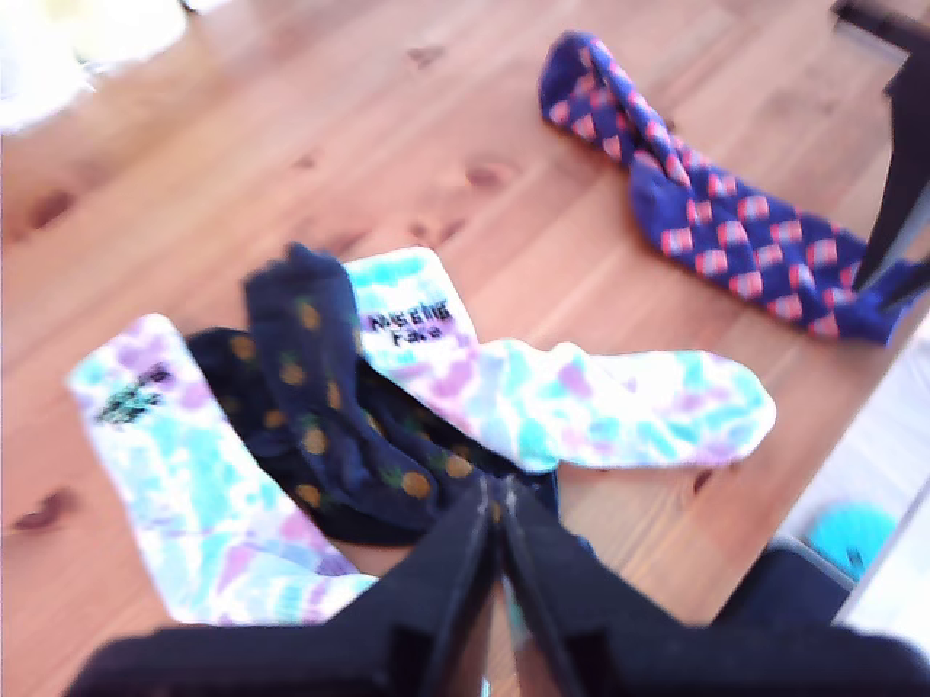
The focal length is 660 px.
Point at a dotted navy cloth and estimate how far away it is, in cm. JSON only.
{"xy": [782, 257], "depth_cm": 42.7}
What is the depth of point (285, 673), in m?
0.05
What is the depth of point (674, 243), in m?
0.44
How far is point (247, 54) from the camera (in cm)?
57.2
